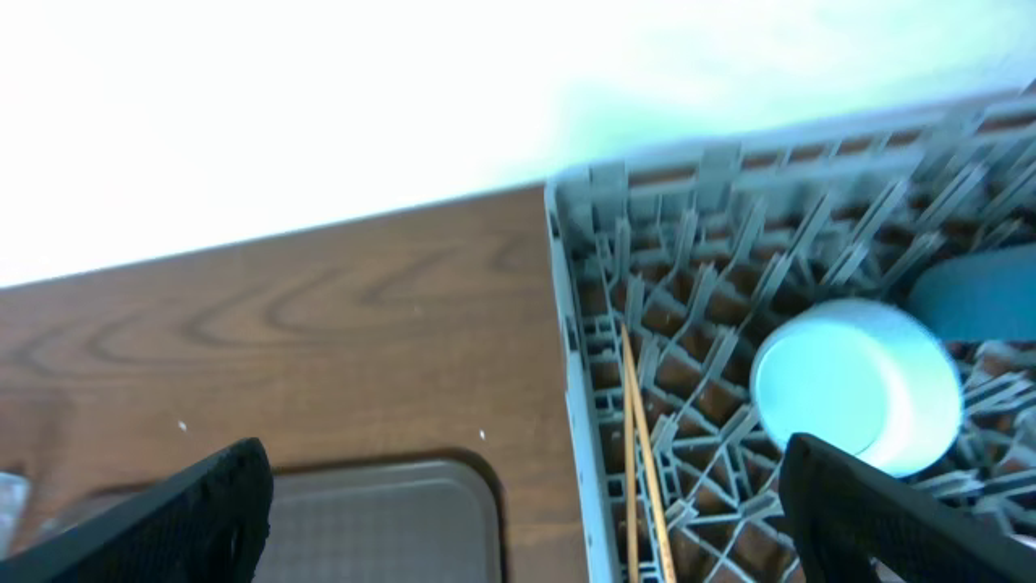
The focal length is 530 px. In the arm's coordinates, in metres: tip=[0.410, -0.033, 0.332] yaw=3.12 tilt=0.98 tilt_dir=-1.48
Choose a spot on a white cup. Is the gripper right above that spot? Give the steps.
White cup: at (853, 370)
Spot straight below the gripper: (592, 572)
Error right in the picture ≈ 0.169 m
Error up in the picture ≈ 0.102 m
Picture right, in the arm's axes = (cos(yaw), sin(yaw)) = (cos(3.12), sin(3.12)) = (-1.000, 0.022)
Picture up, in the arm's axes = (-sin(yaw), cos(yaw)) = (-0.022, -1.000)
Move = error right × picture right + error up × picture up = 0.169 × (-1.000, 0.022) + 0.102 × (-0.022, -1.000) = (-0.171, -0.098) m
New position = tip + move = (0.410, -0.033) + (-0.171, -0.098) = (0.239, -0.131) m
Length of the move = √((-0.171)² + (-0.098)²) = 0.197 m
Lined up (within 0.02 m)? 0.197 ≥ 0.02, so no
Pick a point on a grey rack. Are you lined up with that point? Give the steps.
Grey rack: at (717, 234)
Spot straight below the gripper: (592, 572)
Error right in the picture ≈ 0.136 m
Error up in the picture ≈ 0.276 m
Picture right, in the arm's axes = (cos(yaw), sin(yaw)) = (cos(3.12), sin(3.12)) = (-1.000, 0.022)
Picture up, in the arm's axes = (-sin(yaw), cos(yaw)) = (-0.022, -1.000)
Move = error right × picture right + error up × picture up = 0.136 × (-1.000, 0.022) + 0.276 × (-0.022, -1.000) = (-0.142, -0.273) m
New position = tip + move = (0.410, -0.033) + (-0.142, -0.273) = (0.268, -0.306) m
Length of the move = √((-0.142)² + (-0.273)²) = 0.308 m
Lined up (within 0.02 m)? 0.308 ≥ 0.02, so no
